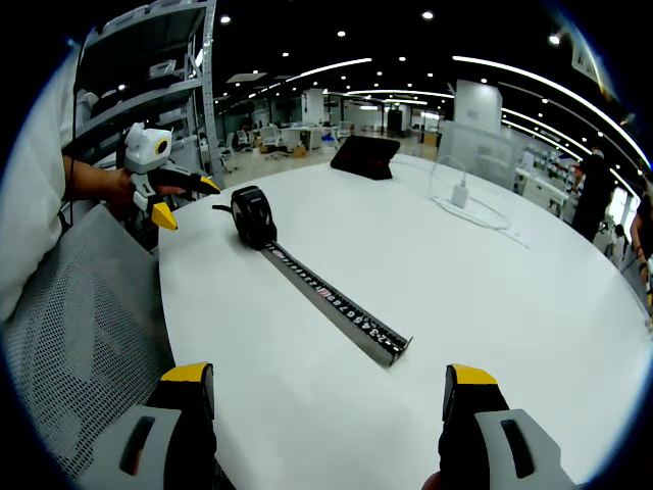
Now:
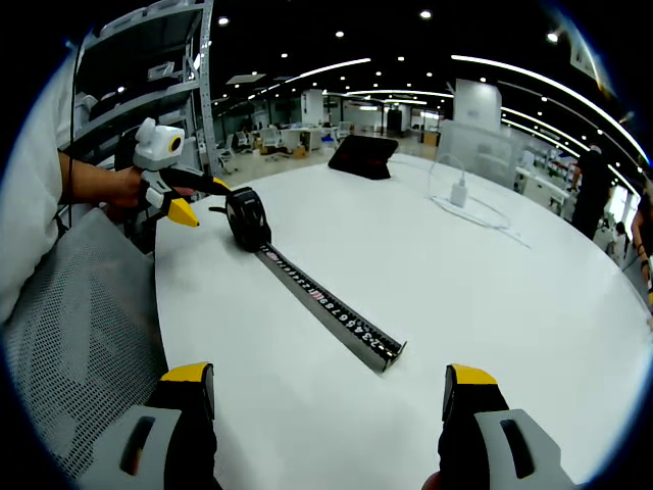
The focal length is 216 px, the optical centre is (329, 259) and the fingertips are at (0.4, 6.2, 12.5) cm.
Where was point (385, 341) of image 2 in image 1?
[391, 337]
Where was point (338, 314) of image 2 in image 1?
[345, 311]
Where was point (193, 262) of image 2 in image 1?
[197, 260]
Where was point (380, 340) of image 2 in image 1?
[386, 336]
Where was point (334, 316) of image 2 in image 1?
[341, 313]
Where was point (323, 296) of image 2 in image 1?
[331, 293]
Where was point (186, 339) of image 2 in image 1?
[190, 336]
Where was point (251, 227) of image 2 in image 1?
[257, 225]
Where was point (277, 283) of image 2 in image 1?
[283, 280]
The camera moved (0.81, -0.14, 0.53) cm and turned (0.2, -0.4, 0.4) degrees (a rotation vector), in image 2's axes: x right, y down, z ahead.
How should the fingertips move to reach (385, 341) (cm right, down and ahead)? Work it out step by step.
In image 1: (391, 337)
Lens distortion: small
With the camera's turn undone = (391, 337) rotated by (-0.2, 0.4, -0.4) degrees = (393, 338)
Parallax in x = 393 - 385 = 8 px, too small to triangulate
Depth by eye ≈ 16.7 cm
Right of the camera ≈ 4.6 cm
Down from the camera ≈ 6.8 cm
Offset = (right, down, depth) - fingertips = (4.6, 6.8, 16.7) - (0.4, 6.2, 12.5) = (4.2, 0.6, 4.2) cm
If I closed now, would that point be between the fingertips? no
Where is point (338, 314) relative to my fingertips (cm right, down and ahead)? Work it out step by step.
In image 1: (345, 311)
Lens distortion: small
With the camera's turn undone = (345, 311) rotated by (-0.2, 0.4, -0.4) degrees = (347, 312)
Parallax in x = 347 - 338 = 9 px, too small to triangulate
Depth by eye ≈ 19.5 cm
Right of the camera = (x - centre x) * depth / focal length = (338 - 329) * 19.5 / 216 = 0.8 cm
Down from the camera = (y - centre y) * depth / focal length = (314 - 259) * 19.5 / 216 = 5.0 cm
Offset = (right, down, depth) - fingertips = (0.8, 5.0, 19.5) - (0.4, 6.2, 12.5) = (0.4, -1.2, 7.0) cm
If I closed now, would that point be between the fingertips? no
